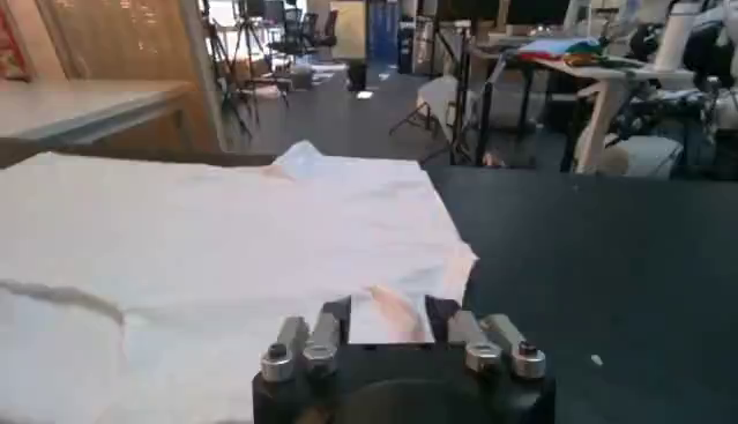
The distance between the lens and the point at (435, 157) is 298 cm.
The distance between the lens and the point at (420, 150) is 317 cm.
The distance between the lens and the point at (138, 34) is 130 cm.
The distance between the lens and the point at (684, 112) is 117 cm.
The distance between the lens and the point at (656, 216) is 39 cm.
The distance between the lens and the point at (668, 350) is 24 cm.
